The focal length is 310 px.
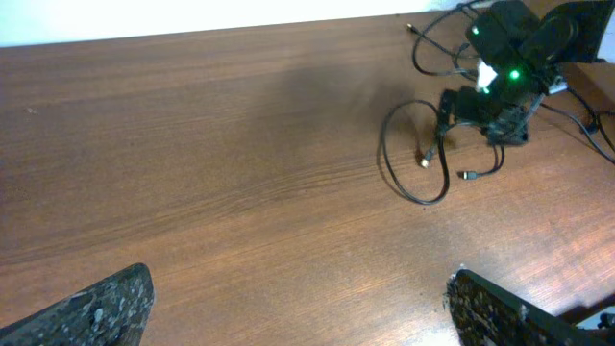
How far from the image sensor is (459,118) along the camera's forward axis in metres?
0.488

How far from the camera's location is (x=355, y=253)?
47.8 cm

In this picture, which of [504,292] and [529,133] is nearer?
[504,292]

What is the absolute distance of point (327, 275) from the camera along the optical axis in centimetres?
45.5

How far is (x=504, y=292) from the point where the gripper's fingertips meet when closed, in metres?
0.053

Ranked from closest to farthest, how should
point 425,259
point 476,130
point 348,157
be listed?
point 425,259 → point 348,157 → point 476,130

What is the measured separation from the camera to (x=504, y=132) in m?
0.478

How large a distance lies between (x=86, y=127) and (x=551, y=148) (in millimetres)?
896

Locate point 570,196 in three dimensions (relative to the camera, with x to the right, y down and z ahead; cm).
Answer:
(51.7, 4.5, 60.9)

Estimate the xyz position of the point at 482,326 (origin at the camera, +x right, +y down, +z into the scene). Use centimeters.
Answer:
(4.7, 4.1, 8.3)

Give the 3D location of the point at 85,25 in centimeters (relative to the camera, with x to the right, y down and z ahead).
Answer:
(-41.2, -27.3, 57.0)

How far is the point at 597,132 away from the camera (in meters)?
0.715

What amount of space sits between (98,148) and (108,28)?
0.263 metres

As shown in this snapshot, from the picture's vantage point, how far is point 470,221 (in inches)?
21.29

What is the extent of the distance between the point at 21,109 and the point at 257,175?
39.2 centimetres

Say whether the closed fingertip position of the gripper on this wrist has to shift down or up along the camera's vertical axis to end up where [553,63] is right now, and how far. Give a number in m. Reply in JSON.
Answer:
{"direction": "up", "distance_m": 0.161}

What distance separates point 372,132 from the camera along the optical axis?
0.601 meters

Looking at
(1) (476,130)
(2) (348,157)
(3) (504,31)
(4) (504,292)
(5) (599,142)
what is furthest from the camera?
(5) (599,142)

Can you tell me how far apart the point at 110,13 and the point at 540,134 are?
35.67 inches

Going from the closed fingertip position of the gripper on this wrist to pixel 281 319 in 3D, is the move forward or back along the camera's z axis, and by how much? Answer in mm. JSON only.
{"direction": "forward", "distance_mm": 321}

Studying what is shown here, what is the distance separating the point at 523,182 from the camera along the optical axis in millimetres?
605

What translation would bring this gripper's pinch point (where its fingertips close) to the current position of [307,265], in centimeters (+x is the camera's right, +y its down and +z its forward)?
(-0.1, 10.1, 36.1)

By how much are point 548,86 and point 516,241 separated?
11.06 inches

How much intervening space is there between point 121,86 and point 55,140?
0.456ft

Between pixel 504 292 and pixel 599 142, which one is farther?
pixel 599 142

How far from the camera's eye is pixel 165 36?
0.628 metres

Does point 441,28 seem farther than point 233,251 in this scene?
Yes
